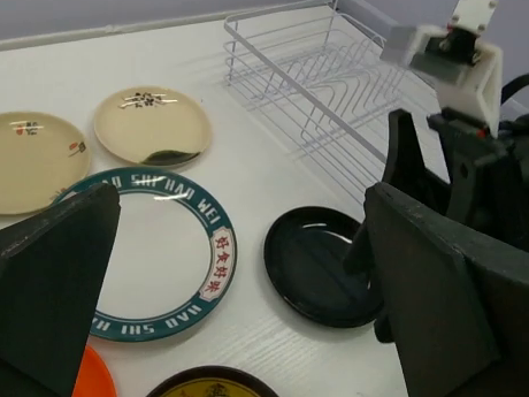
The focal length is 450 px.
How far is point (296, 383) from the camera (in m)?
0.406
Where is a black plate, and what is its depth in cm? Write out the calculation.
Pixel: (309, 239)
Edges: (303, 208), (333, 326)
Apparent size = √((333 − 303)² + (326 − 208)²) = 122 px
True size ≈ 14.0 cm
Distance from the camera = focal length × true size ÷ apparent size = 450 × 14.0 ÷ 122 = 51.6 cm
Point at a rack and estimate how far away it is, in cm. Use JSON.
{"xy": [313, 75], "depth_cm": 78.6}
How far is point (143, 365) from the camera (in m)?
0.384
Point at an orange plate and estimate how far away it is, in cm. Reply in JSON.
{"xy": [96, 388], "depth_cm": 35.5}
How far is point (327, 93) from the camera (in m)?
0.756
